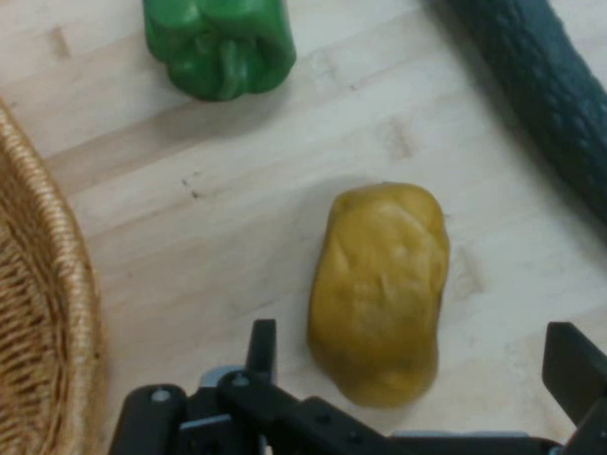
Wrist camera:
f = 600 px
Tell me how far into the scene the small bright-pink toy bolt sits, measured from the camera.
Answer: Not in the image
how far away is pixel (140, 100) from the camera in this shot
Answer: Around 30.7 cm
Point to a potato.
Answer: (379, 288)
